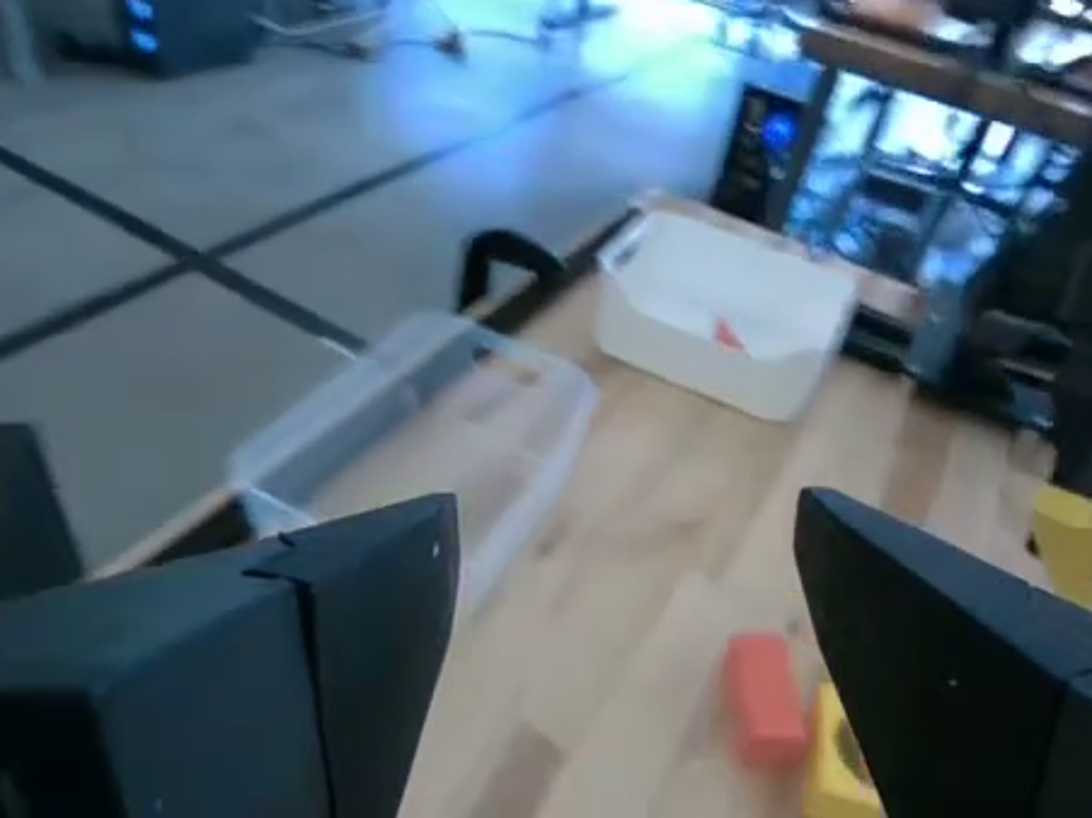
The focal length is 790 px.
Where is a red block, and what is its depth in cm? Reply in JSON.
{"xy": [756, 669], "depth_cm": 42.0}
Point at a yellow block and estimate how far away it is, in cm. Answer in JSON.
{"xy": [1073, 536], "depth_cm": 33.1}
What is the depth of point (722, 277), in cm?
71.5
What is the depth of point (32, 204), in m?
2.29
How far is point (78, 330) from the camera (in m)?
1.88
